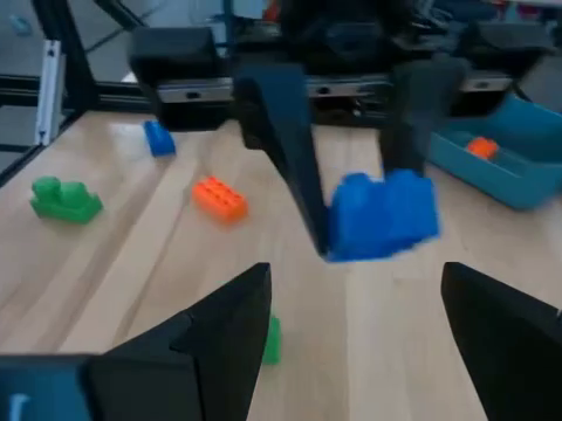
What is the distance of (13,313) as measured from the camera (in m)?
0.349

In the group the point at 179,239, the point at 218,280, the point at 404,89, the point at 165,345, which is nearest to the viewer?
the point at 165,345

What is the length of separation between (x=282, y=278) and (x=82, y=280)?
0.188 meters

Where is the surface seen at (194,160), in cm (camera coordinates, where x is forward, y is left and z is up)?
(52.8, 11.5, 6.7)

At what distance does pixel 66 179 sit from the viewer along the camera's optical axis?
50.1 centimetres

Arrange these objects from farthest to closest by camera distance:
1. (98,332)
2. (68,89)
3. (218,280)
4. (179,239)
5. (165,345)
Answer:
(68,89) → (179,239) → (218,280) → (98,332) → (165,345)

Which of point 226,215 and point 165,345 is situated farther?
point 226,215

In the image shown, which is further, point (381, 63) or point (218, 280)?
point (218, 280)

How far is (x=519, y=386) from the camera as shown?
0.067 meters

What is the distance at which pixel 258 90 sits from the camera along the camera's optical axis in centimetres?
15.4

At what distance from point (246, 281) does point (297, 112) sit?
8.6 cm

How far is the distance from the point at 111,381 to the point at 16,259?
43.3cm

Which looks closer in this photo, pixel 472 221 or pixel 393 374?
pixel 393 374

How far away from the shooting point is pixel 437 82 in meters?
0.154

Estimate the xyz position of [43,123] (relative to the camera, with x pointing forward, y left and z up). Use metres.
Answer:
(0.568, 0.333, 0.123)

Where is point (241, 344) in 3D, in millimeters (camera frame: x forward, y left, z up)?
(79, 8, -28)

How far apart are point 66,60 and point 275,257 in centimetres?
45.8

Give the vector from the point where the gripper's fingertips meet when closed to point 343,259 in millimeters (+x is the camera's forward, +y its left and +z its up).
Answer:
(41, -3, 0)

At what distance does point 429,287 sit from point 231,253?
202 mm

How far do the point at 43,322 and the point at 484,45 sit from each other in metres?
0.382

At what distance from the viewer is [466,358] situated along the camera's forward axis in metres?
0.087

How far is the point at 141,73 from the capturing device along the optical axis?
6.26 inches

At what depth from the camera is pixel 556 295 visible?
34.3 cm

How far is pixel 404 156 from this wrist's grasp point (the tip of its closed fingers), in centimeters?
7.1

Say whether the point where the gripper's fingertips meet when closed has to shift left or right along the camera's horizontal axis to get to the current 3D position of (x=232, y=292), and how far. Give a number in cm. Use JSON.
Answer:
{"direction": "left", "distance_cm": 3.2}

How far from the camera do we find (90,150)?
0.554 m

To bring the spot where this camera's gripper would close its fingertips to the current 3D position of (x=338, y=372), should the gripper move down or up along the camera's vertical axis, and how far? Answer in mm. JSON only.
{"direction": "down", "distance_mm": 110}
